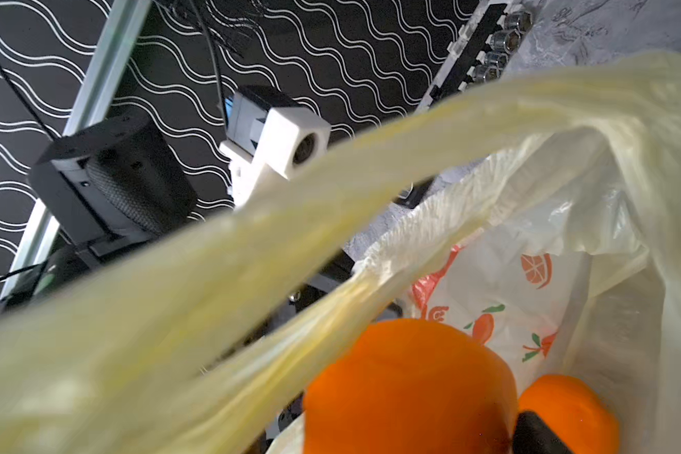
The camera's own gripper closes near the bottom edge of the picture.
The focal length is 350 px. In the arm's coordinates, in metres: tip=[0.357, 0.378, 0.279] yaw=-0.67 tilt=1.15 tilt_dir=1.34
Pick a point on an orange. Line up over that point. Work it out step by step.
Orange: pixel (579, 417)
Spot straight below the gripper: (607, 445)
Gap right in the picture ≈ -0.010 m
Gap up in the picture ≈ 0.015 m
Picture right, in the arm's axes = (cos(yaw), sin(yaw)) = (cos(-0.67), sin(-0.67)) = (0.784, -0.621)
Picture up, in the arm's axes = (-sin(yaw), cos(yaw)) = (0.621, 0.784)
Move = gap right × picture right + gap up × picture up = -0.010 × (0.784, -0.621) + 0.015 × (0.621, 0.784) = (0.001, 0.018) m
New position = tip + move = (0.357, 0.378) + (0.001, 0.018) = (0.358, 0.396) m
Length of the move = √(0.001² + 0.018²) = 0.018 m
Lined up to begin with (within 0.02 m)? 0.018 < 0.02, so yes
